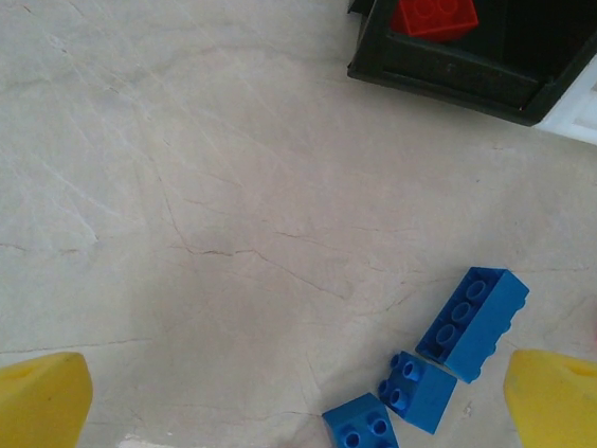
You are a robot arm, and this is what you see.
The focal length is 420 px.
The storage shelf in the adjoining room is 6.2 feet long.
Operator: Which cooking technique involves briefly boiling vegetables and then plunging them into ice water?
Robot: Blanching
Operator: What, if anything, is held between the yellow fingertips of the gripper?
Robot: Nothing
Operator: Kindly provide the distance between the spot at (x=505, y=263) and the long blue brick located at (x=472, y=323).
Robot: 6.4 cm
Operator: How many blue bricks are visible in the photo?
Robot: Three
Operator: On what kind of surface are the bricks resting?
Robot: They are resting on a pale, stone-like surface with thin veins or cracks.
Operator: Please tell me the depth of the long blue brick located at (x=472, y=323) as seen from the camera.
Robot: 22.5 cm
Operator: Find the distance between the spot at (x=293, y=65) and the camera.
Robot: 24.5 cm
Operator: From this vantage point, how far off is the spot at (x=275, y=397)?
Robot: 23.0 cm
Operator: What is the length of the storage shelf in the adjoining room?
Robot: 6.2 feet
